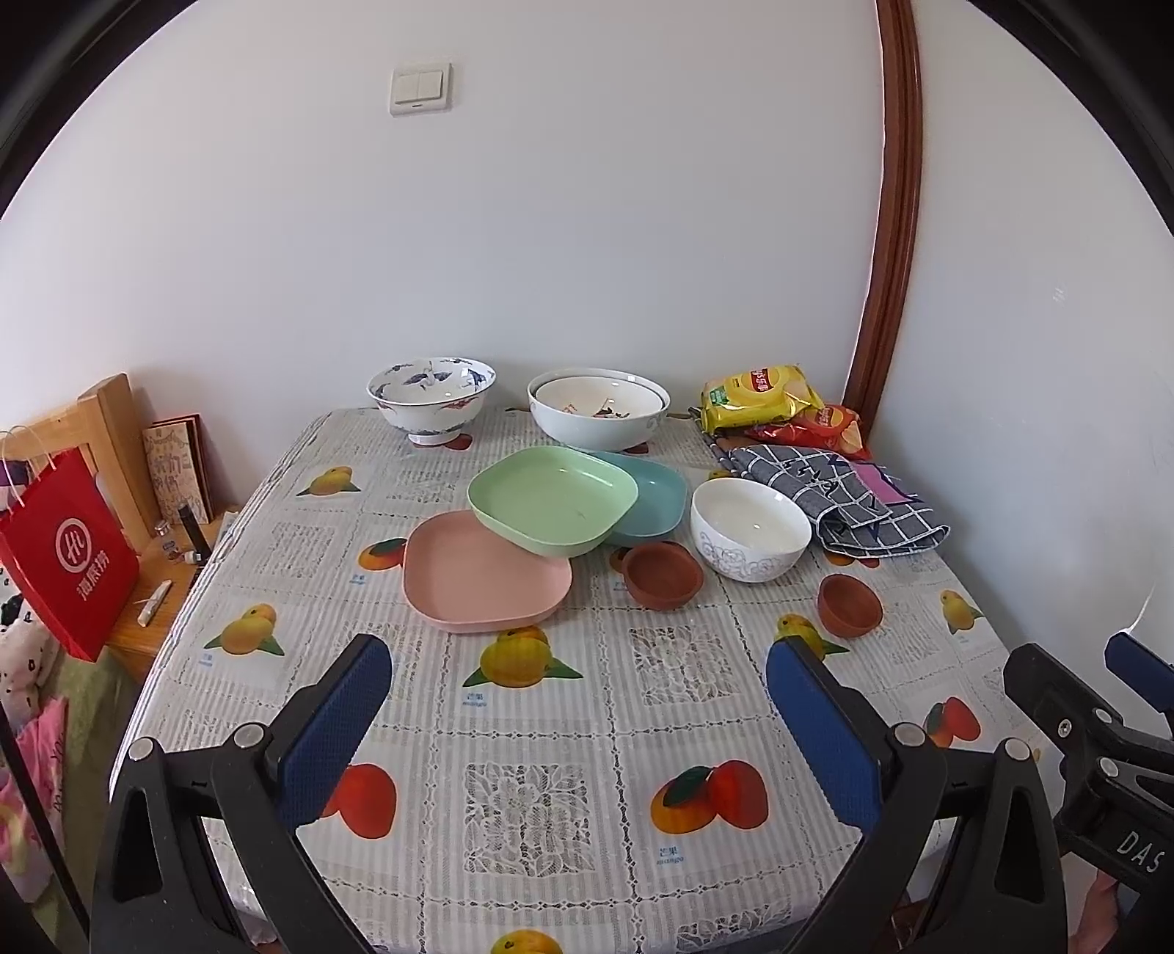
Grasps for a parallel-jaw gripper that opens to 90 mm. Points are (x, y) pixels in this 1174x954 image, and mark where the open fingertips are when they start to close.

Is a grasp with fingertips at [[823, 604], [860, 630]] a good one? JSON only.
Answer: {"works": false, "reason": "too_narrow"}

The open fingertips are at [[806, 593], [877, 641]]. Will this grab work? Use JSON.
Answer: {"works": true}

